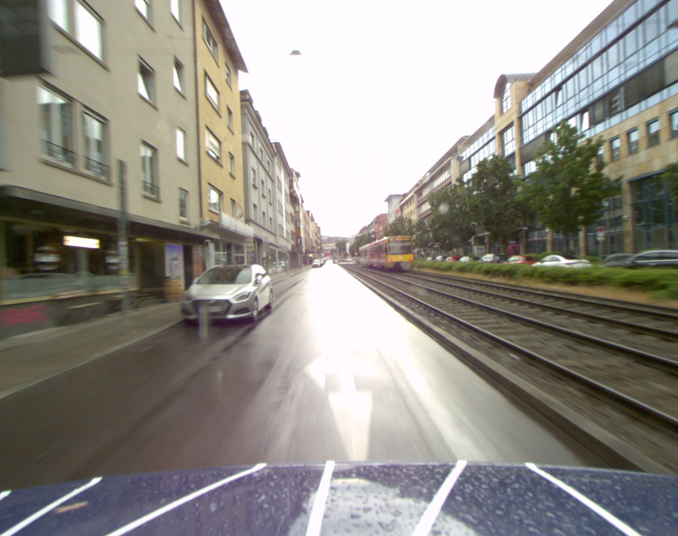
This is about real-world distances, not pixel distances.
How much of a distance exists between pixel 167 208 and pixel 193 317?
24.9ft

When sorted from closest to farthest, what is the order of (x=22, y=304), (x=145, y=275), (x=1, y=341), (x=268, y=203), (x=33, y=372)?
(x=33, y=372)
(x=1, y=341)
(x=22, y=304)
(x=145, y=275)
(x=268, y=203)

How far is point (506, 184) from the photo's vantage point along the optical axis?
3902 centimetres

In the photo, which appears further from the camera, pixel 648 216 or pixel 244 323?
pixel 648 216

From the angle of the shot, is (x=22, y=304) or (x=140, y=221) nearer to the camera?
(x=22, y=304)

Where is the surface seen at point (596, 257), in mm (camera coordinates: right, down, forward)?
(20068, -830, 30858)

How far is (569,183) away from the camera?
26.1 m

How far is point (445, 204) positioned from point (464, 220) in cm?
326

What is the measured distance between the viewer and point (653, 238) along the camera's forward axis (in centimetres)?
2529

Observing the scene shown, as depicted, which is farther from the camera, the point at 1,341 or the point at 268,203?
the point at 268,203

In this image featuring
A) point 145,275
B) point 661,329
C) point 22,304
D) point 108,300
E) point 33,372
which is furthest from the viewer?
point 145,275

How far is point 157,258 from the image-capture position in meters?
14.5

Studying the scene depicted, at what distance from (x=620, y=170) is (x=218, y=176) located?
89.1 ft

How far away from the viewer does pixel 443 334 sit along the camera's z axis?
8.73 meters

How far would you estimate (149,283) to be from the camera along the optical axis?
14473 millimetres

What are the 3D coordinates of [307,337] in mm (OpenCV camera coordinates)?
(-712, 1515, 8447)

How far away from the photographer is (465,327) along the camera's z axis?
32.8ft

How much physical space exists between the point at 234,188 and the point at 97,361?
19.7 metres

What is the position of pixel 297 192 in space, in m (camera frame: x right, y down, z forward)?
(-6.95, -12.26, 63.05)

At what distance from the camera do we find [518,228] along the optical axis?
1457 inches

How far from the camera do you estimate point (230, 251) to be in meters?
27.5

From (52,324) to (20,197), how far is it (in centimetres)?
320

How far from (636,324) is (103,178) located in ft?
48.9
